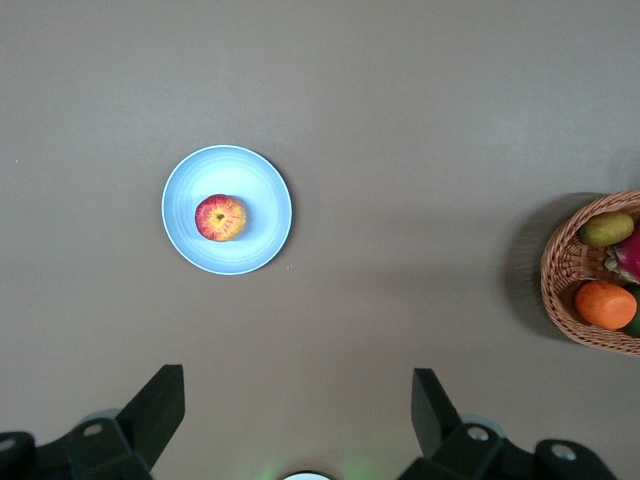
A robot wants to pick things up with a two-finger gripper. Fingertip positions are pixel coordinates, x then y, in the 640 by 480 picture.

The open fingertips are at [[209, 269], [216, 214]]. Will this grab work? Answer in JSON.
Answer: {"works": false, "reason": "finger_hits_object"}

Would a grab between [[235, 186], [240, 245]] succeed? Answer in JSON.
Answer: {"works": true}

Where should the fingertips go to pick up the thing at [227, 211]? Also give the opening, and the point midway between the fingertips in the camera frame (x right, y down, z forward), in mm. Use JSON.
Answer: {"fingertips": [[210, 188], [236, 243]], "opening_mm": 90, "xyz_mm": [-149, -41, 580]}

